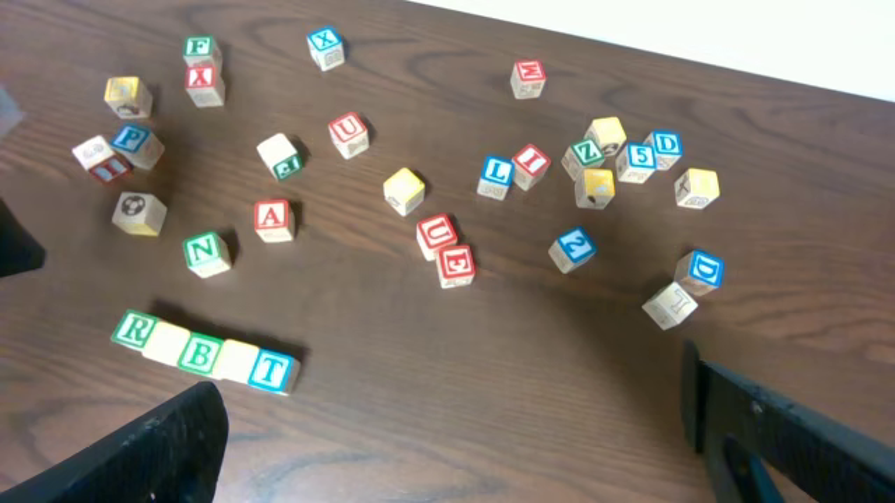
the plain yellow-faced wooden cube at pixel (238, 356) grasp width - 3.0 centimetres
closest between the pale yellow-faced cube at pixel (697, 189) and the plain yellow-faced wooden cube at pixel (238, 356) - the plain yellow-faced wooden cube
